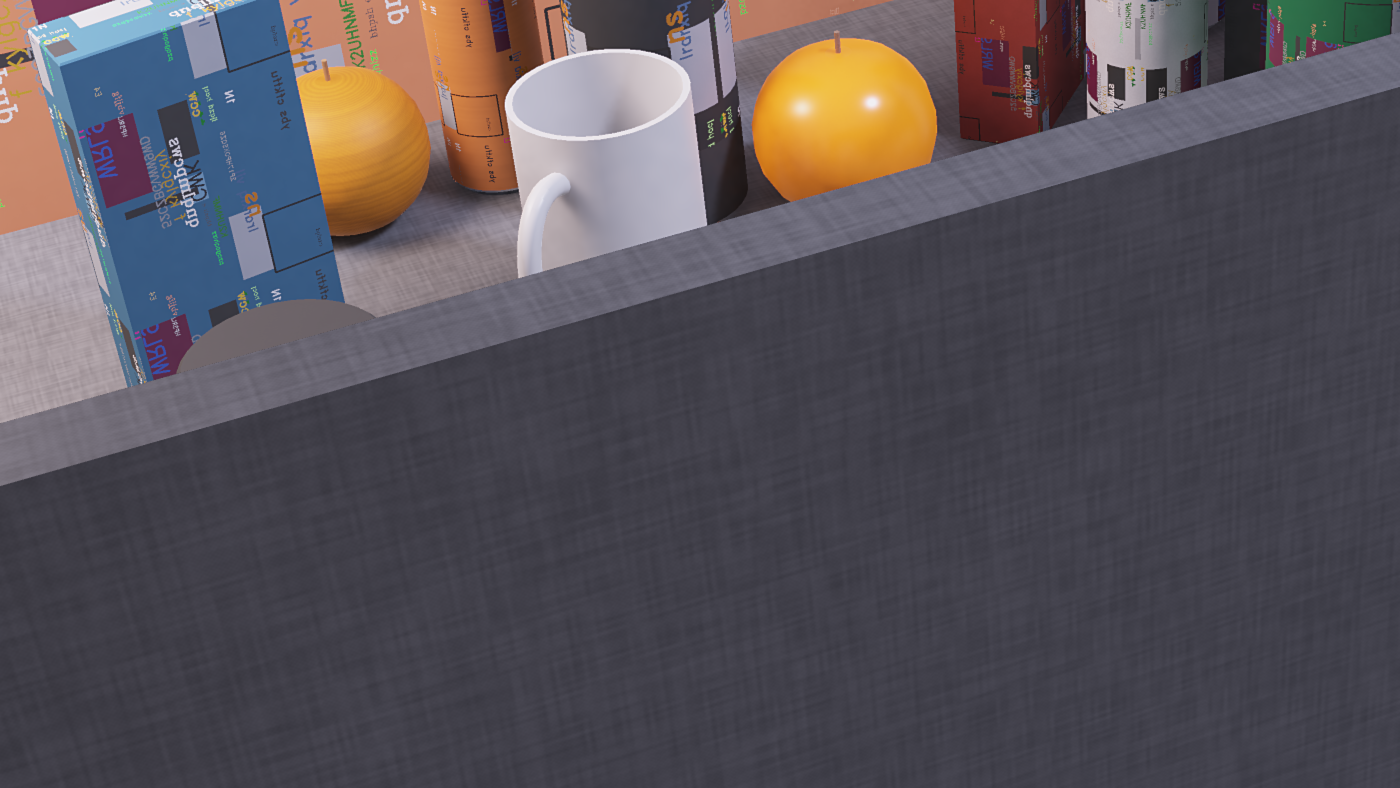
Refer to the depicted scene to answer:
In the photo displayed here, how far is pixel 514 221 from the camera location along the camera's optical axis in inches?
47.42

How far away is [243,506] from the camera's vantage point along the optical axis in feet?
1.55

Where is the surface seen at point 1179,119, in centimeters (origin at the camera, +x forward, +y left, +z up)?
(51.5, -9.7, 5.5)

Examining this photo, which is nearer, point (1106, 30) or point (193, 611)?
point (193, 611)

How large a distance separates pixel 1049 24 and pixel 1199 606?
0.66 metres

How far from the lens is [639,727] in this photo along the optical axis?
1.759 feet

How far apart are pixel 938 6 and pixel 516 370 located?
89.9cm

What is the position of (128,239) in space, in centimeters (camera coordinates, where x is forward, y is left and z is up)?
(102.1, 22.9, 6.2)

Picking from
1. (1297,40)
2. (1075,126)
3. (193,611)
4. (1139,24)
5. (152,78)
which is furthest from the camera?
(1139,24)

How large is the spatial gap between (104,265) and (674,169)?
23.7 centimetres

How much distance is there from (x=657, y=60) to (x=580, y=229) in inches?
3.31

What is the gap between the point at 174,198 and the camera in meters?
1.02

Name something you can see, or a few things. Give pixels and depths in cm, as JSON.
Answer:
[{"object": "box", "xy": [185, 167], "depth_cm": 102.0}]

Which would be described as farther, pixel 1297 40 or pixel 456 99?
pixel 456 99

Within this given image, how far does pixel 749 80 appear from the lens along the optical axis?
1294 mm

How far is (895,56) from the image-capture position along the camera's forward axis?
115.0cm

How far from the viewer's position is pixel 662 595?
51.9 centimetres

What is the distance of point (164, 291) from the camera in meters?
1.04
